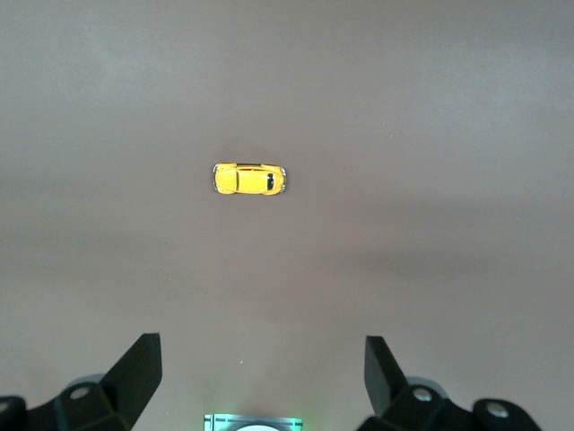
Tell me if the point at (16, 141) is nearer to the camera than 20 cm. Answer yes or no.
no
Camera distance of the point at (449, 206)? Reply in plain English.
The range from the camera to the point at (449, 206) is 57 cm.
I want to know how far the point at (197, 86) is from the camera. Reply in plain English.
The depth at the point at (197, 86) is 52 cm.
Can you see whether the point at (356, 73) or the point at (482, 397) is farther from the camera? Reply in plain English.
For the point at (356, 73) versus the point at (482, 397), the deeper object is the point at (482, 397).
